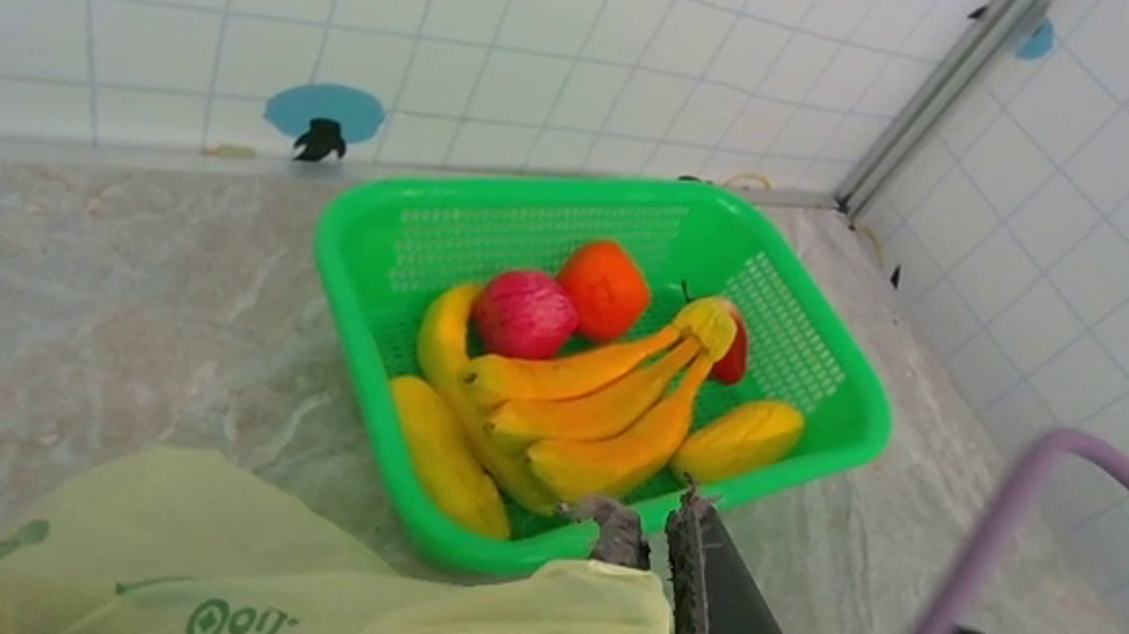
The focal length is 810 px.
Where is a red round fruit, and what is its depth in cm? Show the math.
Pixel: (524, 312)
Edge pixels: (473, 313), (575, 313)
Size in the image = 575 - 473 = 102 px
Real size ~ 7.0 cm
Distance = focal length * real size / size in the image = 810 * 7.0 / 102 = 55.6 cm
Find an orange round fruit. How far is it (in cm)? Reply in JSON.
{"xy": [606, 286], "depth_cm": 58.7}
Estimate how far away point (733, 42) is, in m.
0.747
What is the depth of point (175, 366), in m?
0.476
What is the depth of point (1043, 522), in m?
0.743
